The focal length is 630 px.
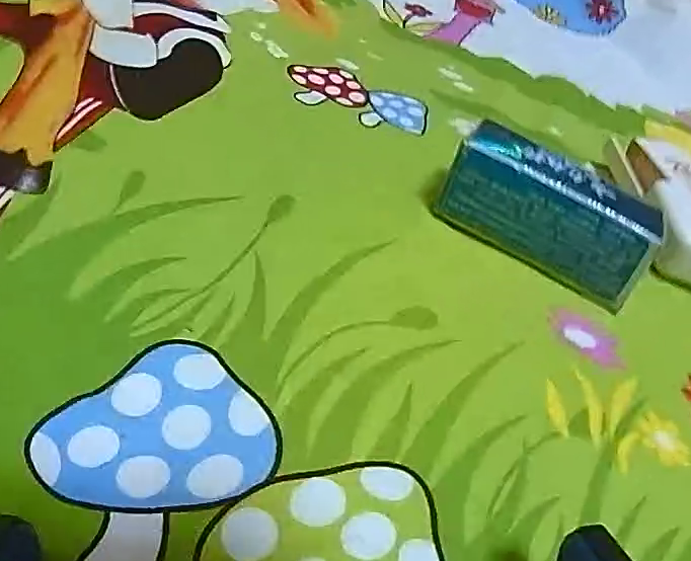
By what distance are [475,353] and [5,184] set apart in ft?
0.465

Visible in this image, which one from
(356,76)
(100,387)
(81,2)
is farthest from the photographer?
(356,76)

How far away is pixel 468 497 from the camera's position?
134 mm

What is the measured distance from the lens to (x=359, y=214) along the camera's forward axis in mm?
200

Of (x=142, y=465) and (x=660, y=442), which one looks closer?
(x=142, y=465)

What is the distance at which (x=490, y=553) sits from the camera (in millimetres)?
125

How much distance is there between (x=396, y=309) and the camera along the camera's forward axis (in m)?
0.172

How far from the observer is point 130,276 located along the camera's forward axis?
159 millimetres

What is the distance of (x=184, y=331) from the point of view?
150mm

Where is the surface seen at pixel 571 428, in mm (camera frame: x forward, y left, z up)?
(156, -61, -38)

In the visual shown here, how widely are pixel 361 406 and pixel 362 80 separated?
0.572 feet

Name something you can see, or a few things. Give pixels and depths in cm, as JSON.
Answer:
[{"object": "teal box", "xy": [551, 215], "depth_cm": 18.6}]

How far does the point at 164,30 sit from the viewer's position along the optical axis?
0.227 m

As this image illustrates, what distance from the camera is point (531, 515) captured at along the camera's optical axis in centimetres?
13.4

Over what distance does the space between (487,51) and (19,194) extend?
280 mm

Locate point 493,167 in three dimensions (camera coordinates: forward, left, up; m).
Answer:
(0.187, -0.046, 0.035)

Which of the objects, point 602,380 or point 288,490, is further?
point 602,380

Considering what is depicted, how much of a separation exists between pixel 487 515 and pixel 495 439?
2.1 cm
